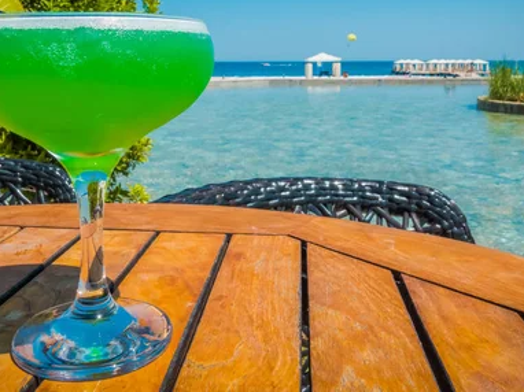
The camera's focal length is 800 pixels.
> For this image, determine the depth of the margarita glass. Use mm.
About 314 millimetres
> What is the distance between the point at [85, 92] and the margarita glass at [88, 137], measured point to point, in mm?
About 22 millimetres
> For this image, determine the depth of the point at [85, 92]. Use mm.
About 301 millimetres
